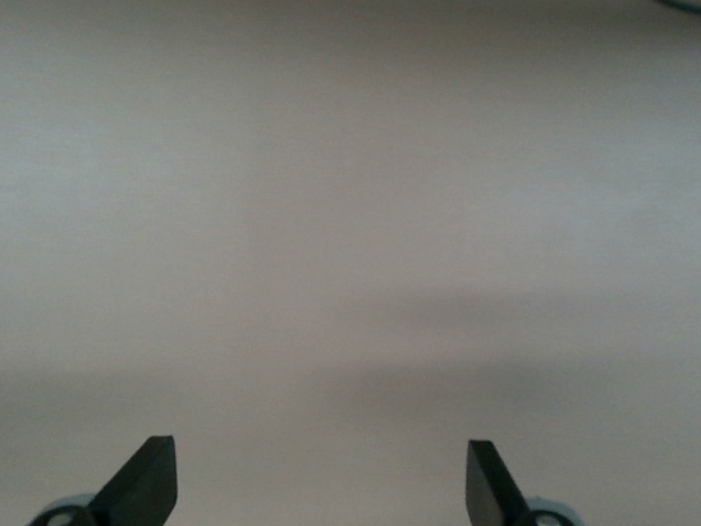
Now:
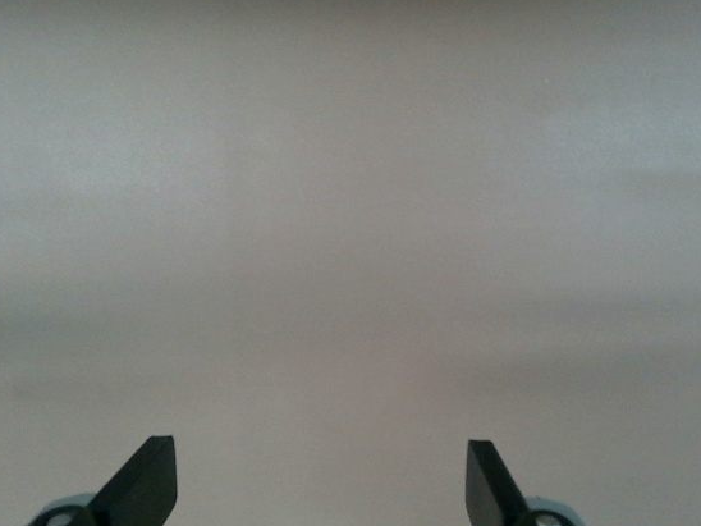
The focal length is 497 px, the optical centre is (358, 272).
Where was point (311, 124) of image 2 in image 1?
[361, 194]
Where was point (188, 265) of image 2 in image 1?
[185, 371]
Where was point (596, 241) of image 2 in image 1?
[687, 350]
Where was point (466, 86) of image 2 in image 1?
[552, 160]
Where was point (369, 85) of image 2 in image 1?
[437, 150]
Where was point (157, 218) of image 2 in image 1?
[145, 306]
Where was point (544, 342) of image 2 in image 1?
[623, 469]
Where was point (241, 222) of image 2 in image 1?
[261, 315]
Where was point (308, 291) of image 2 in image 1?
[345, 407]
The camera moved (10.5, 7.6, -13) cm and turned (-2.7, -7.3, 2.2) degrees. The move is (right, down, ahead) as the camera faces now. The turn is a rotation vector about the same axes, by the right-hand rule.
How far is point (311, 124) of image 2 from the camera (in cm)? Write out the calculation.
In image 1: (361, 194)
Lens distortion: small
Without the rotation = (361, 194) rotated by (2.7, 7.3, -2.2) degrees = (421, 168)
Shift in x = 421 - 311 = 110 px
Pixels from centre = 421 - 358 = 63 px
Depth = (focal length · move right - pixels from centre · move ahead) / shift = (497 · 10.5 - 63 · (-13)) / 110 = (5218.5 - (-819)) / 110 = 6037.5 / 110 = 54.9 cm
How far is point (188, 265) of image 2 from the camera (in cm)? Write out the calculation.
In image 1: (185, 371)
Lens distortion: small
Without the rotation = (185, 371) rotated by (2.7, 7.3, -2.2) degrees = (258, 349)
Shift in y = 349 - 265 = 84 px
Pixels from centre = 349 - 272 = 77 px
Depth = (focal length · move down - pixels from centre · move ahead) / shift = (497 · 7.6 - 77 · (-13)) / 84 = (3777.2 - (-1001)) / 84 = 4778.2 / 84 = 56.9 cm
